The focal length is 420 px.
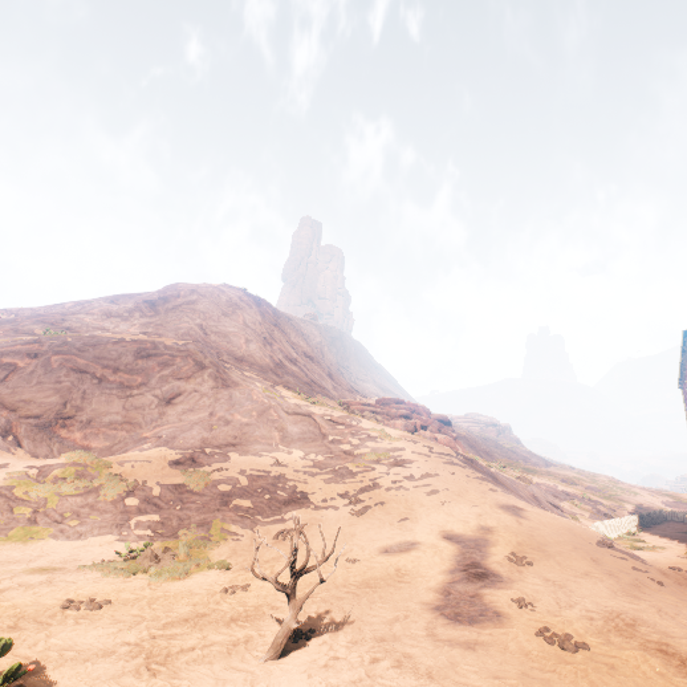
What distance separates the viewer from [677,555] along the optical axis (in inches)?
721

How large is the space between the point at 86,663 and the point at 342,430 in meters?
18.0

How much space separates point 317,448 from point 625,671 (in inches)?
641

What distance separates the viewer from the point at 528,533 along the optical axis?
1316 centimetres

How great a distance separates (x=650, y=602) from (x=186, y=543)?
1200 cm

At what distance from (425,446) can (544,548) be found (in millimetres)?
10865

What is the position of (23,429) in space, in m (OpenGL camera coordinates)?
(-14.46, -3.95, -20.25)

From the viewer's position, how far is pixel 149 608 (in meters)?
8.34

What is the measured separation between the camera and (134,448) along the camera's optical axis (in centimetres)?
2091

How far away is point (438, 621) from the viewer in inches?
311

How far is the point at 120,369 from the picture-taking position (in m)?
25.0

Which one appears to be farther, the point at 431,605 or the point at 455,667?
the point at 431,605

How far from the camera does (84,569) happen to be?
35.9ft

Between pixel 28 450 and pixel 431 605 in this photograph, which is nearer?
pixel 431 605

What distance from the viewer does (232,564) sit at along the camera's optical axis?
1172 centimetres

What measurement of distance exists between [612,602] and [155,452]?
59.5 feet

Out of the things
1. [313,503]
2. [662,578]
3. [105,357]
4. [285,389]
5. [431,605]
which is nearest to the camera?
[431,605]

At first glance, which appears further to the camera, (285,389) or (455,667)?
(285,389)

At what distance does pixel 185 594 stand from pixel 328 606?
313 centimetres

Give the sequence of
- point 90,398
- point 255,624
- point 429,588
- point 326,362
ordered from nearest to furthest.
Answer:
point 255,624 → point 429,588 → point 90,398 → point 326,362

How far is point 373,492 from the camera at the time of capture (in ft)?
55.1

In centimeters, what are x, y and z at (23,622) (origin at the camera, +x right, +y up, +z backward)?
(-531, -468, -742)

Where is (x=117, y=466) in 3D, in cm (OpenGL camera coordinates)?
(-908, -503, -1779)
